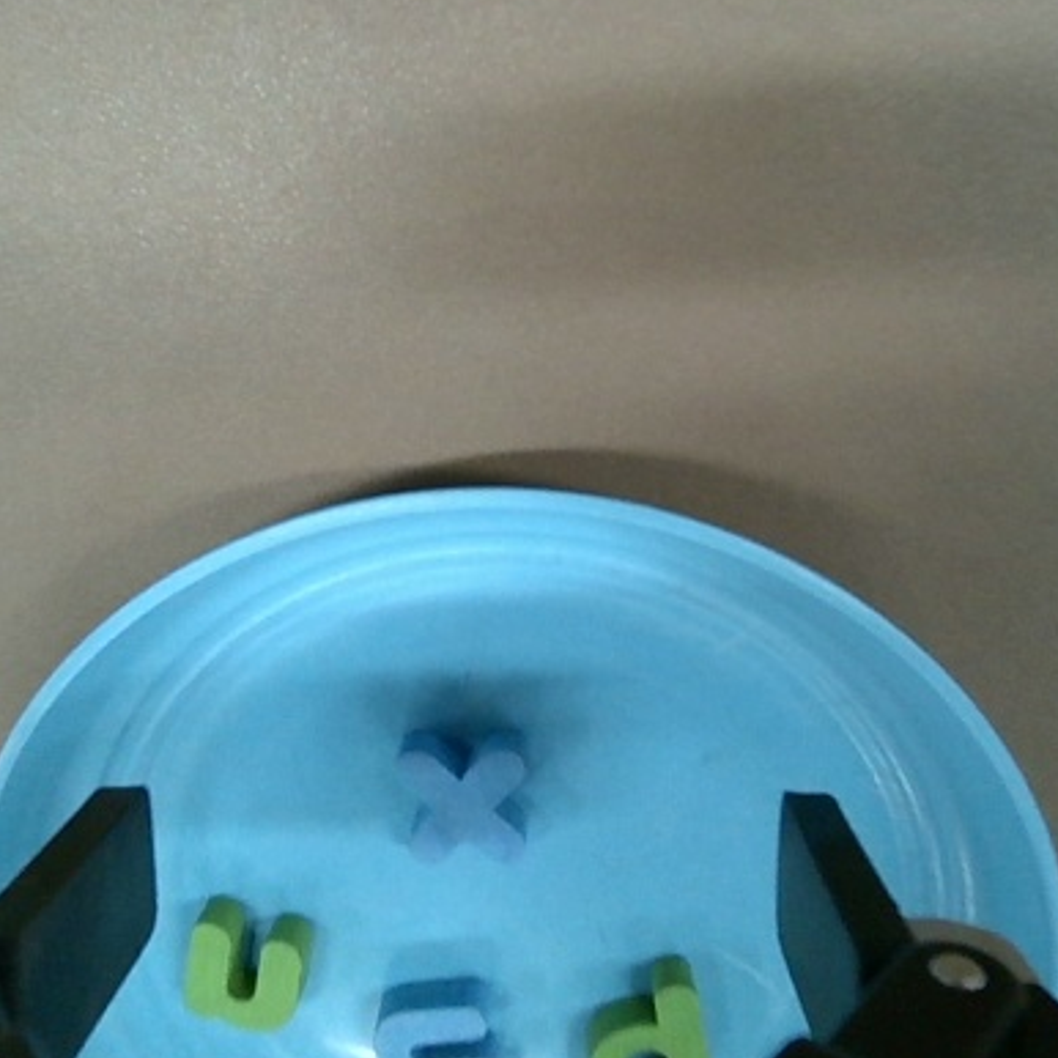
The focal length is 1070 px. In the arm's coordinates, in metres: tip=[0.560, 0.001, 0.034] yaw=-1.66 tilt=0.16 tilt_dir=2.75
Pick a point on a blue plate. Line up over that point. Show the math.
Blue plate: at (683, 678)
Spot straight below the gripper: (483, 754)
Error right in the image ≈ 0.037 m
Error up in the image ≈ 0.012 m
Image right, in the arm's axes = (cos(yaw), sin(yaw)) = (cos(-1.66), sin(-1.66)) = (-0.089, -0.996)
Image up, in the arm's axes = (-sin(yaw), cos(yaw)) = (0.996, -0.089)
Move = error right × image right + error up × image up = 0.037 × (-0.089, -0.996) + 0.012 × (0.996, -0.089) = (0.009, -0.038) m
Target = tip + move = (0.560, 0.001) + (0.009, -0.038) = (0.569, -0.037) m
Distance to move = √(0.009² + (-0.038)²) = 0.039 m
Lined up already (within 0.02 m)? 0.039 ≥ 0.02, so no
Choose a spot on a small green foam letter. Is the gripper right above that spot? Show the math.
Small green foam letter: at (223, 988)
Spot straight below the gripper: (483, 754)
Error right in the image ≈ -0.053 m
Error up in the image ≈ -0.053 m
Image right, in the arm's axes = (cos(yaw), sin(yaw)) = (cos(-1.66), sin(-1.66)) = (-0.089, -0.996)
Image up, in the arm's axes = (-sin(yaw), cos(yaw)) = (0.996, -0.089)
Move = error right × image right + error up × image up = -0.053 × (-0.089, -0.996) + (-0.053) × (0.996, -0.089) = (-0.048, 0.058) m
Target = tip + move = (0.560, 0.001) + (-0.048, 0.058) = (0.512, 0.059) m
Distance to move = √((-0.048)² + 0.058²) = 0.075 m
Lined up (within 0.02 m)? 0.075 ≥ 0.02, so no
